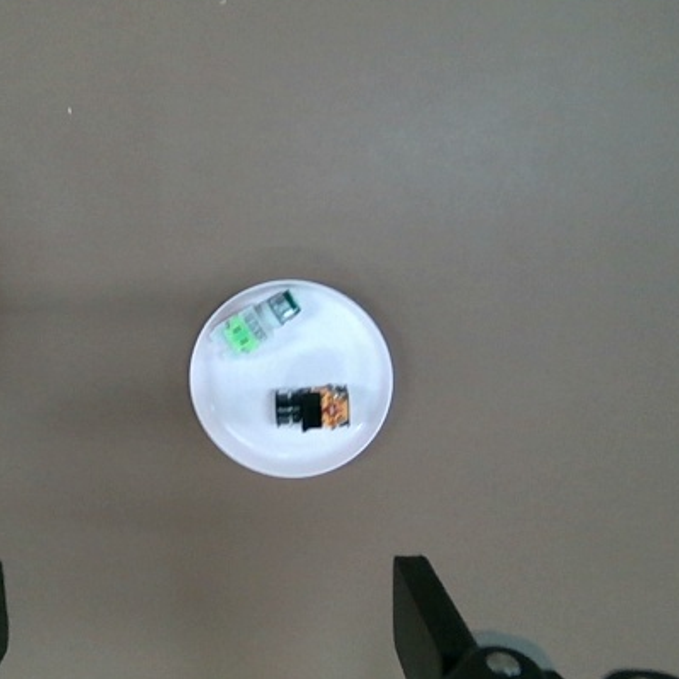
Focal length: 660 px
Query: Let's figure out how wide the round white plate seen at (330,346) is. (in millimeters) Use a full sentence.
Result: The span of the round white plate seen at (330,346) from edge to edge is 186 millimeters.
